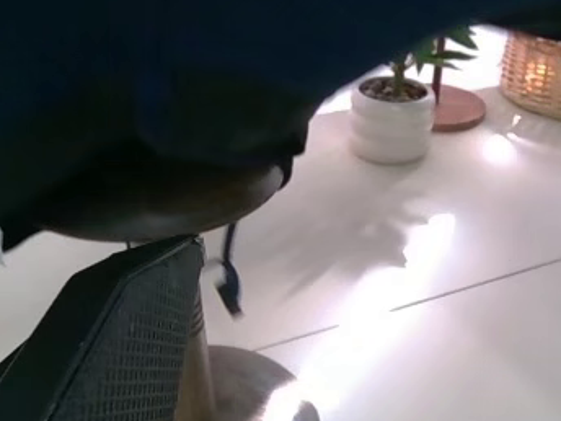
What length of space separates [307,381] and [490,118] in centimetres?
47.9

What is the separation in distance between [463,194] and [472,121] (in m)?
0.170

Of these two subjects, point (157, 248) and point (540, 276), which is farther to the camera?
point (540, 276)

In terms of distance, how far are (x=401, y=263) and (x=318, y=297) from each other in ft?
0.255

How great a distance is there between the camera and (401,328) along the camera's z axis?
0.430 meters

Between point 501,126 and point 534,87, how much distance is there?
82mm

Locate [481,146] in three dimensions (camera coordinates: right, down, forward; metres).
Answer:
(0.221, -0.071, 0.686)

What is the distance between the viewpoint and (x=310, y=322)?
438 millimetres

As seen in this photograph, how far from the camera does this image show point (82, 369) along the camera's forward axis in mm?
68

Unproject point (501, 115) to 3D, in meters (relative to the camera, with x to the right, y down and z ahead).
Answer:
(0.269, -0.117, 0.760)

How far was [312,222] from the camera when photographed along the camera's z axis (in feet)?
1.802

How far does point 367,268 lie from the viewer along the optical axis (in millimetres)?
490

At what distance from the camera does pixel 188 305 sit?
0.100 meters

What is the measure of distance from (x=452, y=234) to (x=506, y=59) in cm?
37.0

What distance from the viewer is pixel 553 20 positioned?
0.224m

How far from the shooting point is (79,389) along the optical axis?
67 mm

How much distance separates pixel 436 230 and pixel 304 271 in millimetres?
126

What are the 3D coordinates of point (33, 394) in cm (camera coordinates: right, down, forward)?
(-2.4, 1.8, 6.5)

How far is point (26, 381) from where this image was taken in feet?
0.220
